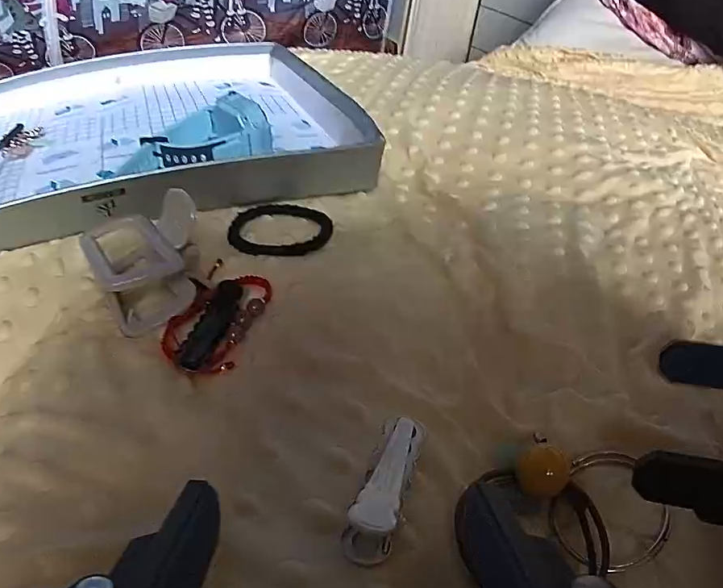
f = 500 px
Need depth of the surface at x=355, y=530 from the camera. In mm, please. 114 mm
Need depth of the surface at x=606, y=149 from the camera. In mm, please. 379 mm
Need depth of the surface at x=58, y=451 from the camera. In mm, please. 127 mm
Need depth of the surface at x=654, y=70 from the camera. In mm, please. 674 mm
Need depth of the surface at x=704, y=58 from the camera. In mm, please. 675 mm
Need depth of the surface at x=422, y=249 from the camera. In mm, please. 263 mm
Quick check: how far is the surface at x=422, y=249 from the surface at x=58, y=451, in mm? 199 mm
